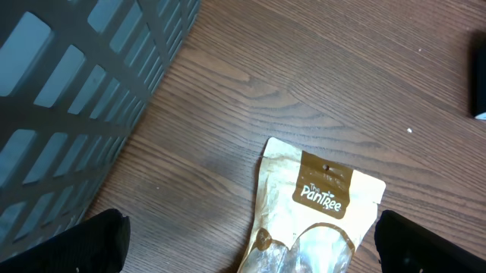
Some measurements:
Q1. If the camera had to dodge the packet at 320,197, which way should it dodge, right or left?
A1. Left

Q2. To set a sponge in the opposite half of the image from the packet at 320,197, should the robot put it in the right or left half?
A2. Left

